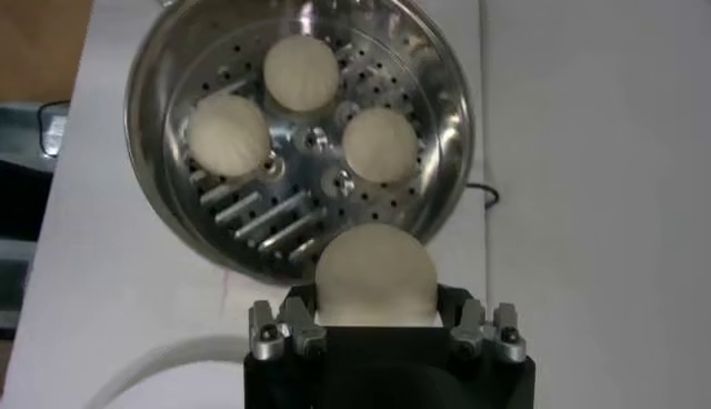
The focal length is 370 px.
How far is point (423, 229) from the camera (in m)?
0.34
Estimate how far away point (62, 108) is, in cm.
99.5
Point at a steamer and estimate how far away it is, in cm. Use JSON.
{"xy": [443, 82], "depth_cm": 35.1}
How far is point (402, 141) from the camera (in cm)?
35.8
